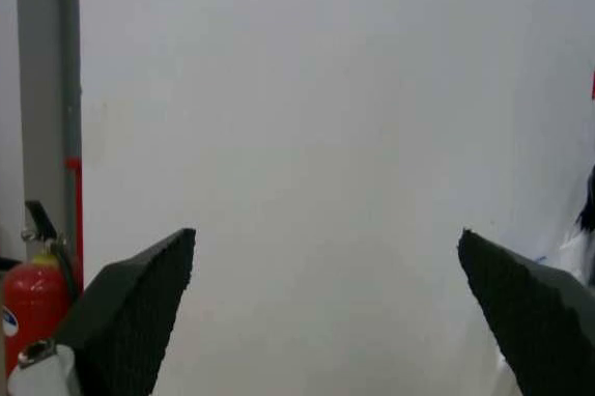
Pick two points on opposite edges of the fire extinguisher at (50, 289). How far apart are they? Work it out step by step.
Physical size ≈ 13.3 cm
Opposite edges: (3, 289), (77, 289)
Size in the image = 77 - 3 = 74 px
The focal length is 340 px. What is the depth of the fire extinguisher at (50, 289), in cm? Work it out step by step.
Distance = focal length * physical size / size in the image = 340 * 13.3 / 74 = 61.1 cm
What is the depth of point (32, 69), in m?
2.324
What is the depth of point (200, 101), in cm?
52.3
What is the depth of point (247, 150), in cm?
51.5
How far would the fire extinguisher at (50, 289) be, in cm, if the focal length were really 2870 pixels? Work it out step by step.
Distance = focal length * physical size / size in the image = 2870 * 13.3 / 74 = 515.8 cm
